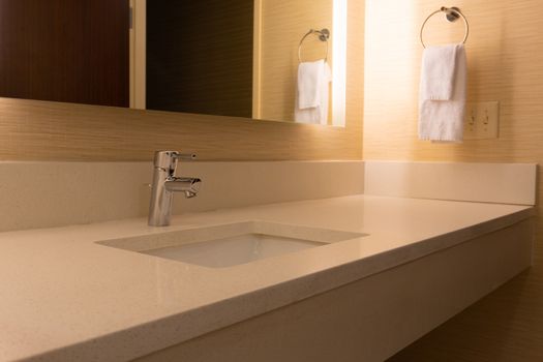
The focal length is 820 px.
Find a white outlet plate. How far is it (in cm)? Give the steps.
Position in the image: (481, 120)
Endpoints: (472, 139), (492, 101)
Size in pixels = √((492 - 472)² + (139 - 101)²) = 43 px
True size ≈ 13.0 cm
Depth = focal length × true size / size in pixels = 820 × 13.0 / 43 = 247.9 cm
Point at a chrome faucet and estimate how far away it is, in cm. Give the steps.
Position in the image: (169, 186)
Endpoints: (158, 225), (177, 152)
Size in pixels = √((177 - 158)² + (225 - 152)²) = 75 px
True size ≈ 17.8 cm
Depth = focal length × true size / size in pixels = 820 × 17.8 / 75 = 194.6 cm
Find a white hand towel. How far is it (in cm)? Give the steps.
Position in the image: (443, 93)
Endpoints: (440, 140), (446, 46)
Size in pixels = √((446 - 440)² + (140 - 46)²) = 94 px
True size ≈ 28.5 cm
Depth = focal length × true size / size in pixels = 820 × 28.5 / 94 = 248.6 cm
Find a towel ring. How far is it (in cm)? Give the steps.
Position in the image: (450, 18)
Endpoints: (421, 27), (464, 17)
Size in pixels = √((464 - 421)² + (27 - 17)²) = 44 px
True size ≈ 13.8 cm
Depth = focal length × true size / size in pixels = 820 × 13.8 / 44 = 257.2 cm
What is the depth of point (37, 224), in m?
1.851
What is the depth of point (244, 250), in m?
2.030
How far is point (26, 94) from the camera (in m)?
1.825
